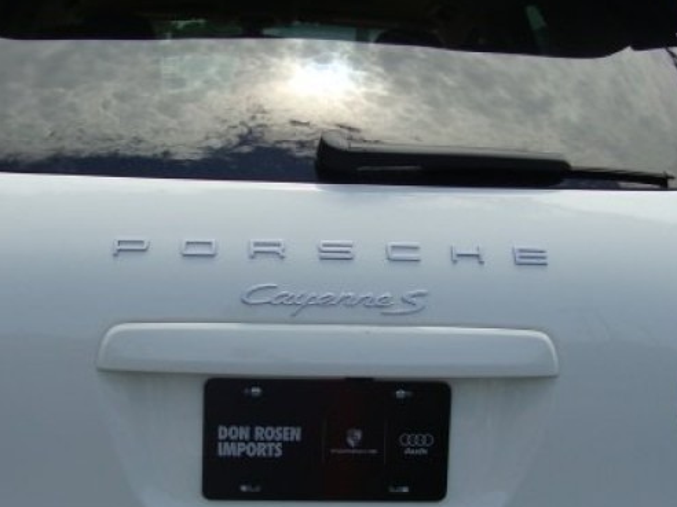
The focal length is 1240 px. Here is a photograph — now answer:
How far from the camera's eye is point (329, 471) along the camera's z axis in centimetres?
191

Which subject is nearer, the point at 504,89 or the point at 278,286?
the point at 278,286

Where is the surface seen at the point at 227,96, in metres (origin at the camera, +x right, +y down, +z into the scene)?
(-0.19, -0.27, 2.11)

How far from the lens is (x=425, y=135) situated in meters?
2.10

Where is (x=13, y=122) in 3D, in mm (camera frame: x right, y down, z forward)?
(-539, -216, 2047)

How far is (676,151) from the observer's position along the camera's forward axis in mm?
2211

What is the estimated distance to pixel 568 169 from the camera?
2085 millimetres

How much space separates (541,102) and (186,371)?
2.66ft

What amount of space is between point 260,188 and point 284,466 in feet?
1.44

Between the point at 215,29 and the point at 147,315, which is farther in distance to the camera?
the point at 215,29

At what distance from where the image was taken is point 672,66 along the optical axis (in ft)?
7.81

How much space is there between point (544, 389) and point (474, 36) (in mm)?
715

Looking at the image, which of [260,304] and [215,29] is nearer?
[260,304]

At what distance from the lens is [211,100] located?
2.10 m

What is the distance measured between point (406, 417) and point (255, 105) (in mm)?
596

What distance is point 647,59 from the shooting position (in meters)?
2.37

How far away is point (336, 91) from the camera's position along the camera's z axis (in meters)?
2.15

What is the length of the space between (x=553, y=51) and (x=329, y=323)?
77 centimetres

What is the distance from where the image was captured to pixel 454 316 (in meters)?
1.90

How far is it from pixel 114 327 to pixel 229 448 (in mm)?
255

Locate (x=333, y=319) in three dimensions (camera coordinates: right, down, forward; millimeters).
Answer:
(-8, 100, 1875)
